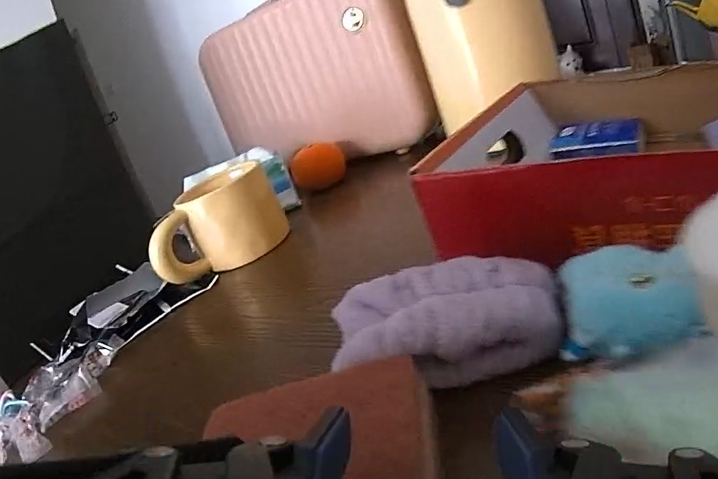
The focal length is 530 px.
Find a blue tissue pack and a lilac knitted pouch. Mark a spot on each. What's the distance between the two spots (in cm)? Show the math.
Blue tissue pack: pixel (612, 135), depth ≈ 39.2 cm
Lilac knitted pouch: pixel (470, 318), depth ≈ 22.0 cm
Gap in the image plane ≈ 19.0 cm
Depth gap = 39.2 - 22.0 = 17.2 cm
Straight-line distance = √(gap in the image plane² + depth gap²) = √(19.0² + 17.2²) = 25.6 cm
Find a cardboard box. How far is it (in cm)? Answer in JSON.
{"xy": [521, 203], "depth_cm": 27.0}
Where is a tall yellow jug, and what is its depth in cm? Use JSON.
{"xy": [475, 1], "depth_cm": 44.4}
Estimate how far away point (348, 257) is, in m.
0.414
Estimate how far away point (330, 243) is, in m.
0.452
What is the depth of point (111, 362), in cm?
38.9
